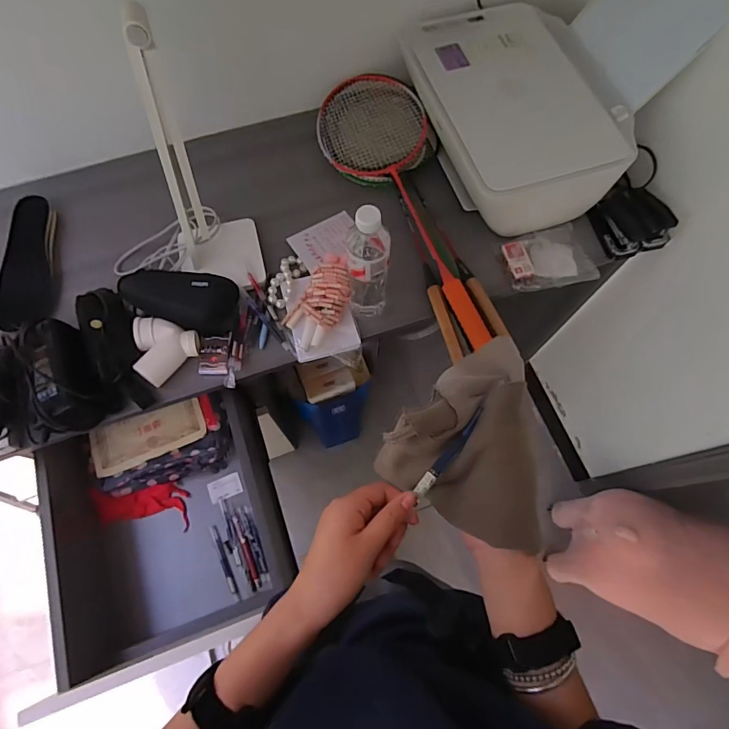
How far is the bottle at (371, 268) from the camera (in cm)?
64.4
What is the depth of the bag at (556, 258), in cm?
79.5
